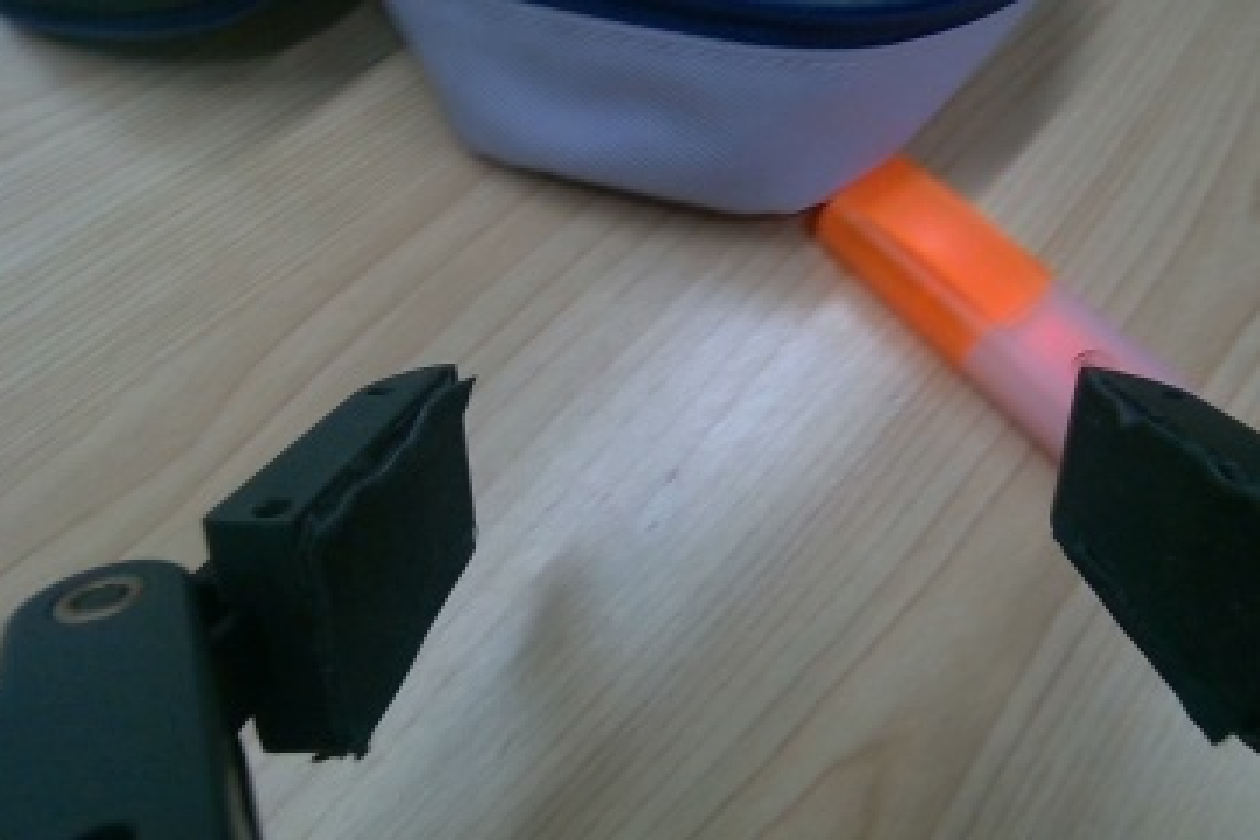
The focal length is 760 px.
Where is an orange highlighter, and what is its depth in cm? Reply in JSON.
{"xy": [957, 278], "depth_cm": 13.7}
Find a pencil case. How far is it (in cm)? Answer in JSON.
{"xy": [708, 103], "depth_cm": 13.3}
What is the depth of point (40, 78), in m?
0.17
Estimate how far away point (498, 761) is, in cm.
11.6
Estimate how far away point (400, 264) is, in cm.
15.3
